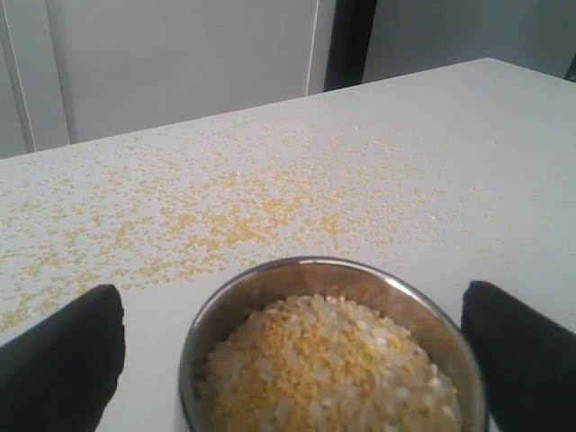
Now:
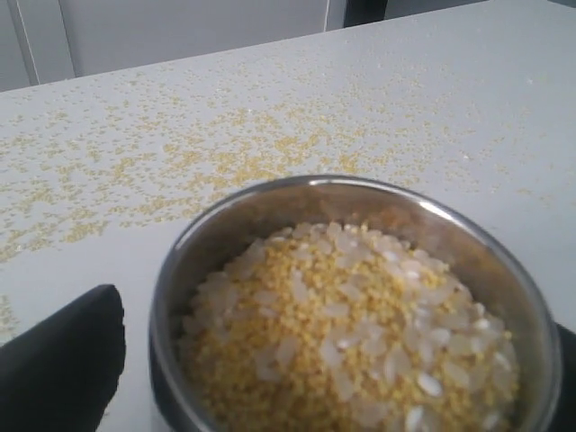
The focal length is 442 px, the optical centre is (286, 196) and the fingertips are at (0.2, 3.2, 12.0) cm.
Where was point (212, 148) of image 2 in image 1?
[205, 210]
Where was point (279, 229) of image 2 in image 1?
[272, 301]
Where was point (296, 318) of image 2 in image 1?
[289, 381]
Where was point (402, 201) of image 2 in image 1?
[373, 278]
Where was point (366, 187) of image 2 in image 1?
[345, 266]
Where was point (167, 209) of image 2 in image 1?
[164, 271]
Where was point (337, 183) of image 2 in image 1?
[322, 262]
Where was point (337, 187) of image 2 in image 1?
[321, 266]
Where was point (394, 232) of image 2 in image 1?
[367, 302]
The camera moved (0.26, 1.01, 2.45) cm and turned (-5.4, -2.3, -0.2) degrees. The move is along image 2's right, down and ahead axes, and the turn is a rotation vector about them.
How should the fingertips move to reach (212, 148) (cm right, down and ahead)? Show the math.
Same point in image 1: (205, 210)
Lens distortion: small
Corrected for the turn = (205, 210) rotated by (5.4, 2.3, 0.2) degrees = (223, 168)
Shift in y = 168 - 148 = 20 px
Pixels from centre = 168 - 196 = -28 px
Depth = (focal length * move down - pixels from centre * move ahead) / shift = (442 * 1.01 - (-28) * 2.45) / 20 = (446.42 - (-68.6)) / 20 = 515.02 / 20 = 25.8 cm
Right of the camera = (x - centre x) * depth / focal length = (212 - 286) * 25.8 / 442 = -4.3 cm
Down from the camera = (y - centre y) * depth / focal length = (148 - 196) * 25.8 / 442 = -2.8 cm
Offset = (right, down, depth) - fingertips = (-4.3, -2.8, 25.8) - (0.2, 3.2, 12.0) = (-4.5, -6.0, 13.8) cm
Between the fingers? no
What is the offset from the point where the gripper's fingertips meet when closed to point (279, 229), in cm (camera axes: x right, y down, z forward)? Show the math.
Same point in image 1: (272, 301)
Lens distortion: small
Corrected for the turn = (272, 301) rotated by (5.4, 2.3, 0.2) degrees = (290, 258)
Shift in y = 258 - 229 = 29 px
Pixels from centre = 258 - 196 = 62 px
Depth = (focal length * move down - pixels from centre * move ahead) / shift = (442 * 1.01 - 62 * 2.45) / 29 = (446.42 - 151.9) / 29 = 294.52 / 29 = 10.2 cm
Right of the camera = (x - centre x) * depth / focal length = (279 - 286) * 10.2 / 442 = -0.2 cm
Down from the camera = (y - centre y) * depth / focal length = (229 - 196) * 10.2 / 442 = 0.8 cm
Offset = (right, down, depth) - fingertips = (-0.2, 0.8, 10.2) - (0.2, 3.2, 12.0) = (-0.4, -2.4, -1.8) cm
Between the fingers? no
